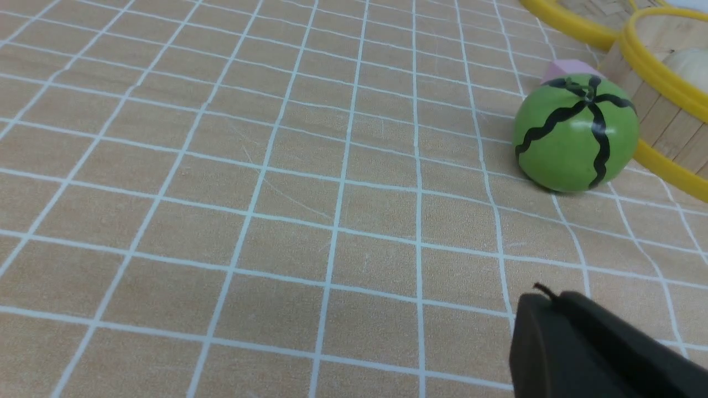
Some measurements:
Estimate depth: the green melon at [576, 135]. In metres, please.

0.29

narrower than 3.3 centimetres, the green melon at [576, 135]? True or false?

false

